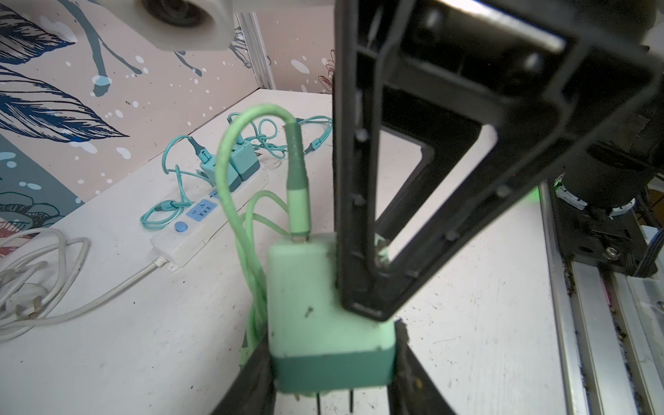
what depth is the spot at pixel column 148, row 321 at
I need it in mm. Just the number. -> 262
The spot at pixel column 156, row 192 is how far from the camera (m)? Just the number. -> 0.431
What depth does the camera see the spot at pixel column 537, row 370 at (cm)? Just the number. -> 19.2
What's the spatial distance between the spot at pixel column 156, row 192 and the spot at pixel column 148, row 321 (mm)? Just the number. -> 249
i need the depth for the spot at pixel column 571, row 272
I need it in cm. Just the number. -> 24.3
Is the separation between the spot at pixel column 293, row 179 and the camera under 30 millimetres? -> No.
